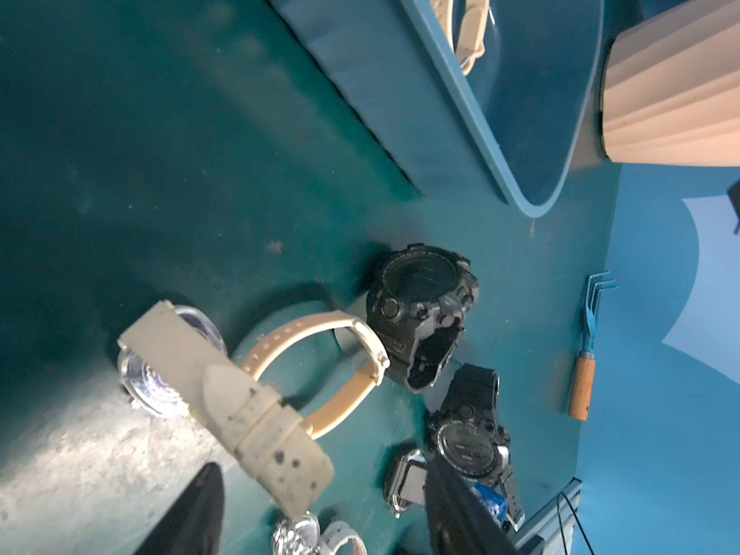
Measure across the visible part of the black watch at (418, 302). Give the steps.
Actual size ≈ 6.8 cm
Opposite edges: (388, 376), (441, 249)
Size in the image = sqrt((441 - 388)^2 + (376 - 249)^2) = 138 px
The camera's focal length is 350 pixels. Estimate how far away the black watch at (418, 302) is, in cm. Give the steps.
Depth = focal length * actual size / size in the image = 350 * 6.8 / 138 = 17.2 cm
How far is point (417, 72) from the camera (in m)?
0.116
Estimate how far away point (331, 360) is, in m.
0.186
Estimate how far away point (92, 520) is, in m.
0.120
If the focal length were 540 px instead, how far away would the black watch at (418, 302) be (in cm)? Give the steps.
Depth = focal length * actual size / size in the image = 540 * 6.8 / 138 = 26.6 cm
